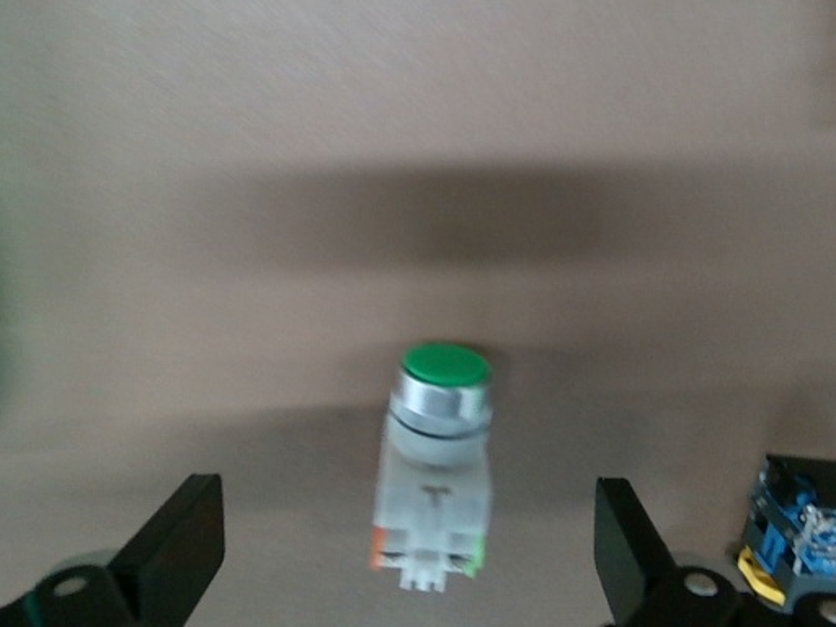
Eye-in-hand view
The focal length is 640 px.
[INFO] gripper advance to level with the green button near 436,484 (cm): 0.9
